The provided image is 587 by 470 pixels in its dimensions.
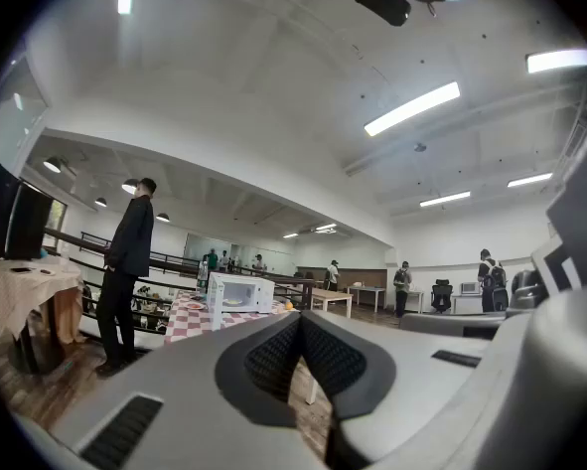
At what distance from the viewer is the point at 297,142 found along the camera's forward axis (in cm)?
241.0

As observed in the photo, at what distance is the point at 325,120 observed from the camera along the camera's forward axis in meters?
2.13

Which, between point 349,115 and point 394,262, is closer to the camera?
point 349,115

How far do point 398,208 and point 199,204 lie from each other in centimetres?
666.1

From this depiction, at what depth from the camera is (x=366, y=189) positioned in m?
3.58

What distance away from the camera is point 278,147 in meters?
2.18

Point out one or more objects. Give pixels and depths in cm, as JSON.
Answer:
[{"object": "microwave", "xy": [232, 292], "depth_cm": 105.6}]

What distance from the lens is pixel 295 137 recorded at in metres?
2.40

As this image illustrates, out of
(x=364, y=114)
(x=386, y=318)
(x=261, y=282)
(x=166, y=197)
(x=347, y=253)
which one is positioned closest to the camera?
(x=261, y=282)

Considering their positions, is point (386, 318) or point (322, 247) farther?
point (322, 247)

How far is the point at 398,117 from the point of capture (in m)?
1.12

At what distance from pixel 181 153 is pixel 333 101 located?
2.20m

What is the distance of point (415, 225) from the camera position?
4075 millimetres

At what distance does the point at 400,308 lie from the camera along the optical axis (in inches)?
136.90

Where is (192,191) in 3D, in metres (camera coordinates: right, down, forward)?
(-3.106, -1.351, 4.010)

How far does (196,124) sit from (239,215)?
4052 millimetres

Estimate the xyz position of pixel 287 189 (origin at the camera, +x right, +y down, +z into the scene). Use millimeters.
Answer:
(-90, -694, 2212)

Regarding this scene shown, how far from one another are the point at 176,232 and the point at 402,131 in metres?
6.59
